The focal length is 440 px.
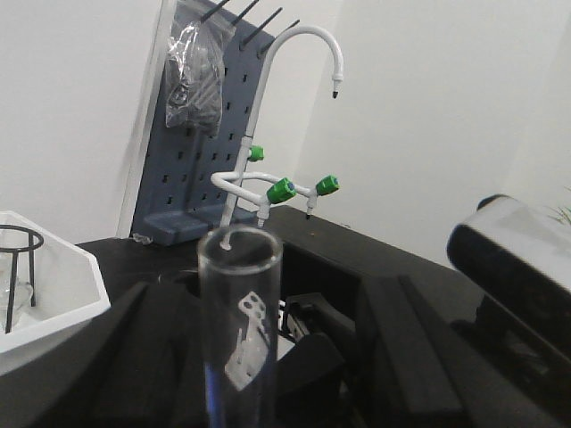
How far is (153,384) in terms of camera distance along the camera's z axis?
0.08 metres

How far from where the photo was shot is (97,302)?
1.888 ft

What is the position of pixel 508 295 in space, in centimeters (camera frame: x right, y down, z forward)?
(7.9, 3.3, 15.2)

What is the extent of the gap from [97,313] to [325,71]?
1.31 meters

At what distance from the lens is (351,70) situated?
63.00 inches

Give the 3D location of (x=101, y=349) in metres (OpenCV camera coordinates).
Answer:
(-0.032, 0.028, 0.081)

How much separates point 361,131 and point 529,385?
1.48 m

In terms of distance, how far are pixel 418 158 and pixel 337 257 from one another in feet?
1.65

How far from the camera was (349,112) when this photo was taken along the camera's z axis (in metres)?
1.62

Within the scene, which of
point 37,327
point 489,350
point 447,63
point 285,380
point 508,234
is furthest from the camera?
point 447,63

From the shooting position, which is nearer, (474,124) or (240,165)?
(240,165)

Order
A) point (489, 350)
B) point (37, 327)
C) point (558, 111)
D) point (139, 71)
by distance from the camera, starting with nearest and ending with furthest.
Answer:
point (489, 350) → point (37, 327) → point (139, 71) → point (558, 111)

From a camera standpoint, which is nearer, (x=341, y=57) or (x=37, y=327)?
(x=37, y=327)

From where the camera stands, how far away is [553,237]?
15.0cm

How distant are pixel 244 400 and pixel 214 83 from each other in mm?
924

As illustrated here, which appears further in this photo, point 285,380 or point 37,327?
point 37,327

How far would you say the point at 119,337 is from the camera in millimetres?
88

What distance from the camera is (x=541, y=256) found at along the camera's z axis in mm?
144

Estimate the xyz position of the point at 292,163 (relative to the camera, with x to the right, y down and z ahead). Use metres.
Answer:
(0.059, -0.135, 1.686)

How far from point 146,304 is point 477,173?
151.9 cm

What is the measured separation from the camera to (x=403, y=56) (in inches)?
59.68

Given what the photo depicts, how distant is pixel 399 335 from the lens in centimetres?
8.8

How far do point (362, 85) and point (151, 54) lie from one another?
2.964 ft
